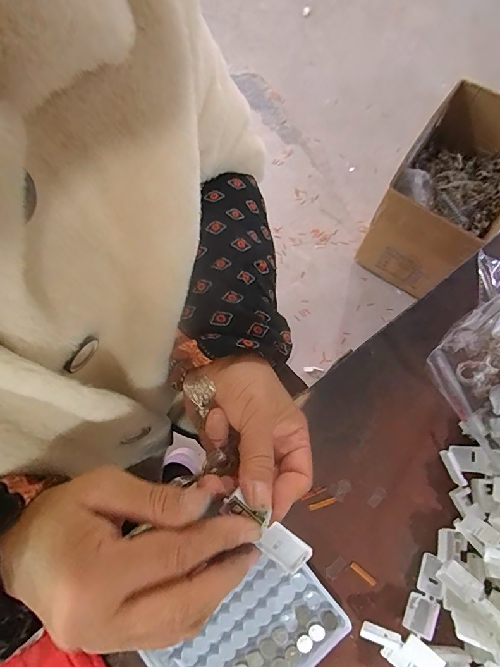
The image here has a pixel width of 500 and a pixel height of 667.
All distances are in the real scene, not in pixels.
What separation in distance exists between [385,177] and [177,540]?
131.0cm

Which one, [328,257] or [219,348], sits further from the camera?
[328,257]

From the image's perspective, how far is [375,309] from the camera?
112.4cm

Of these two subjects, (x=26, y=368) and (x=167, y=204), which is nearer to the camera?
(x=26, y=368)

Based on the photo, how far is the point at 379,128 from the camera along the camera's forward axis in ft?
4.38

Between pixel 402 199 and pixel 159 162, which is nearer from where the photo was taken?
pixel 159 162

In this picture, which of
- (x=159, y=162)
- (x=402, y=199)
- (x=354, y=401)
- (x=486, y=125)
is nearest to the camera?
(x=159, y=162)

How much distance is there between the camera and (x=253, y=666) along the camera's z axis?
25.8 cm

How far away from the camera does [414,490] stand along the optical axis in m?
0.30

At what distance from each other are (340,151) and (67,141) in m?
1.22

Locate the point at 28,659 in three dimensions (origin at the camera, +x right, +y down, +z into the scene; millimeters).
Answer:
(-160, 236, 264)

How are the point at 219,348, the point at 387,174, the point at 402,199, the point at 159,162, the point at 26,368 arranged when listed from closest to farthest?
the point at 26,368 < the point at 159,162 < the point at 219,348 < the point at 402,199 < the point at 387,174

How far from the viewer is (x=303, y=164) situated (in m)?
1.29

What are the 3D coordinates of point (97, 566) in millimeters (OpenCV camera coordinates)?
(-69, 106, 168)

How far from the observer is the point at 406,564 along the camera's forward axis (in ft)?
0.91

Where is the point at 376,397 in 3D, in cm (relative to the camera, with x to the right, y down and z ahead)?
(10.9, 5.6, 32.0)

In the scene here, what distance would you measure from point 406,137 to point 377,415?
1253 mm

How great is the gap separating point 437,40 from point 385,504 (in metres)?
1.57

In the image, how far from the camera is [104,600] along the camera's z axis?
162 millimetres

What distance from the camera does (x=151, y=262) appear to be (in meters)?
0.23

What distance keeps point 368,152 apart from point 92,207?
132.2 centimetres

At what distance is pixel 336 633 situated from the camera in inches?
10.31

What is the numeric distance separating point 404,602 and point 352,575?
4.1cm
